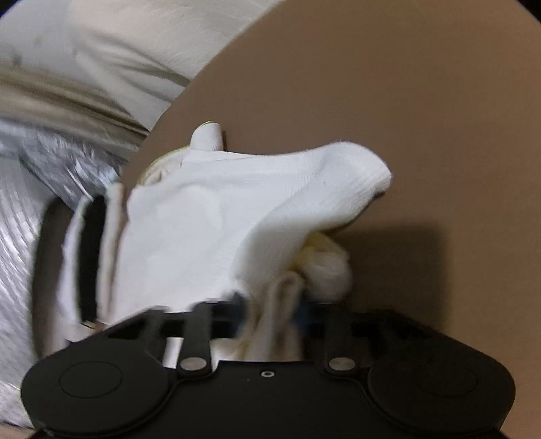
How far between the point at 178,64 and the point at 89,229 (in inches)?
18.92

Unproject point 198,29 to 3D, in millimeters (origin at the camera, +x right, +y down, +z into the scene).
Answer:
(-165, -513, 442)

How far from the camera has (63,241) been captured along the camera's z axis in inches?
39.70

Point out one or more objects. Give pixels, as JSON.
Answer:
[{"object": "garment", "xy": [236, 209]}]

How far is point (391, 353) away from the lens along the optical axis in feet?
0.19

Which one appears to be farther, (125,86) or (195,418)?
(125,86)

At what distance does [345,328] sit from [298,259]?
0.04 meters

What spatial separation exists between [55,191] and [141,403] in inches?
56.65

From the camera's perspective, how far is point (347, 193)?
111 millimetres

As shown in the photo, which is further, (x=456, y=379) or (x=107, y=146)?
(x=107, y=146)

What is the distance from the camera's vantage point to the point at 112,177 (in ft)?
3.73

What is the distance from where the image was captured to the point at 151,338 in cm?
6.8

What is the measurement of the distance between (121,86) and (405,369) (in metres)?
1.04

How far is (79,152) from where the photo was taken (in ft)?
3.27

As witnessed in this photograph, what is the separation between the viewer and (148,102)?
0.78 metres

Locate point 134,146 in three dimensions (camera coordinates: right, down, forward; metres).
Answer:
(-0.718, -0.493, 1.168)

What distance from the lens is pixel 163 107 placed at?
31.85 inches

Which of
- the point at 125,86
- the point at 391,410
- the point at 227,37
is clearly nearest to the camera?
the point at 391,410
